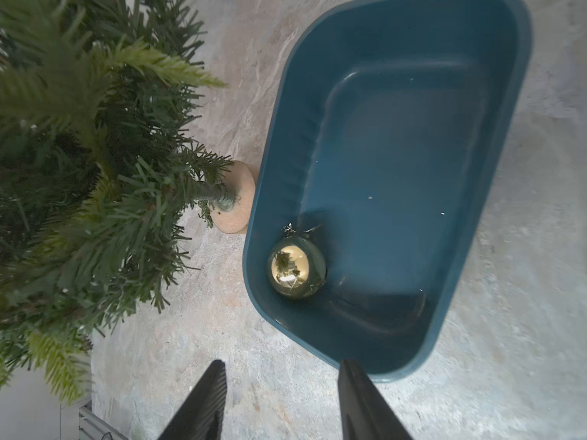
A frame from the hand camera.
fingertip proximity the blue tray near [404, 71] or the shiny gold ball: the shiny gold ball
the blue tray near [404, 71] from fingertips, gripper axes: 10.6 cm right, 9.6 cm up and 19.7 cm forward
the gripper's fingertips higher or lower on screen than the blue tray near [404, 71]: lower
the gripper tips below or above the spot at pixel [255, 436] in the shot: above
